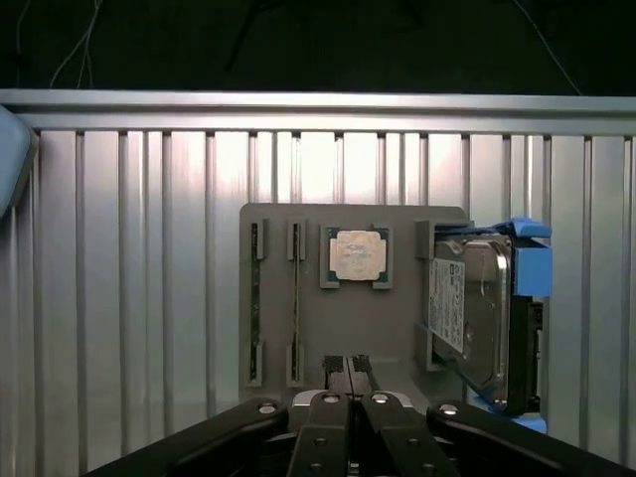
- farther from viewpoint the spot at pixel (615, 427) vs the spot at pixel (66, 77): spot at pixel (66, 77)
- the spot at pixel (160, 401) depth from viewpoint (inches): 14.1
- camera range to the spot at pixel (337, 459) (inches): 3.0
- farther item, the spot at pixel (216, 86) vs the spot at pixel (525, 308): spot at pixel (216, 86)
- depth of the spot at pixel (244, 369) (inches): 14.0
